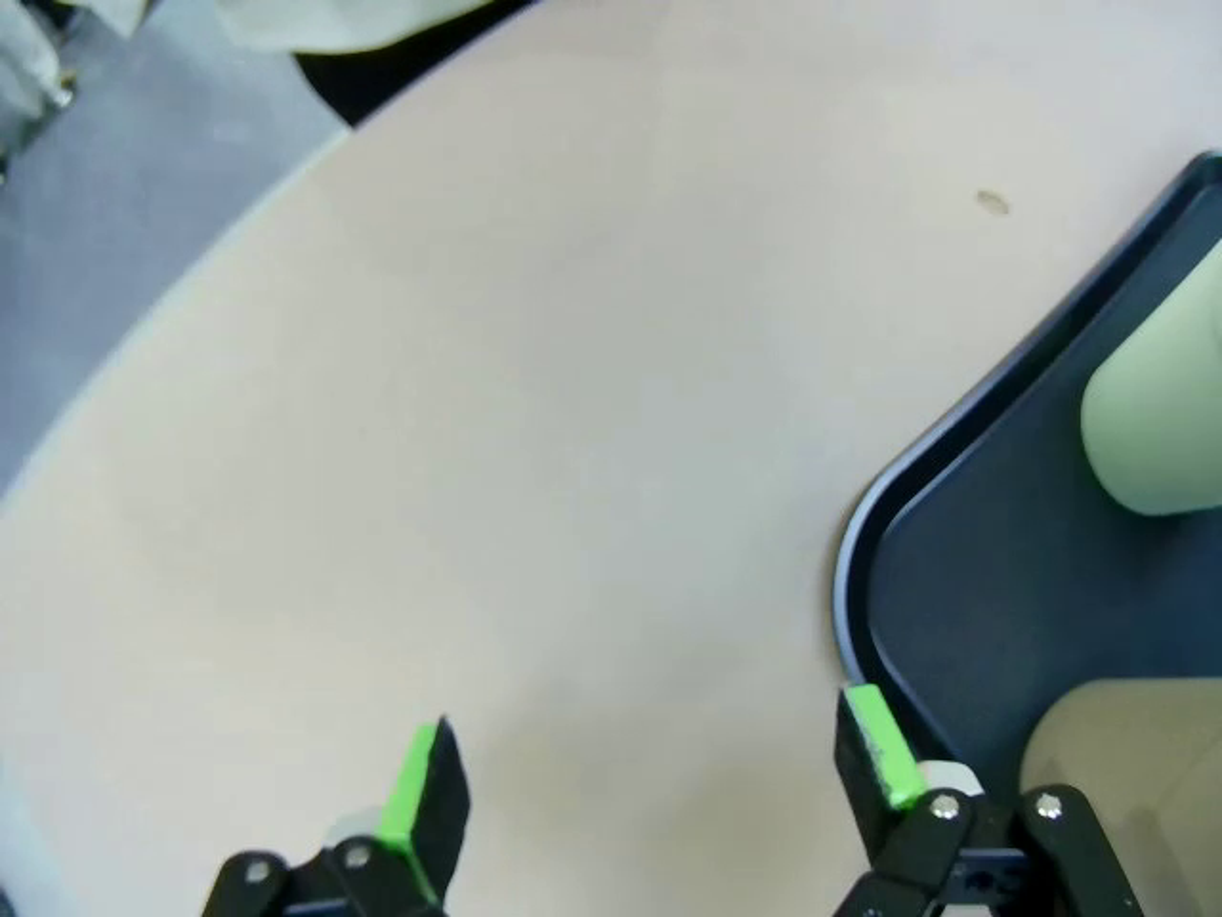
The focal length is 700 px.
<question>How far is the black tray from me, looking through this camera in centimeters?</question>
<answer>22.0</answer>
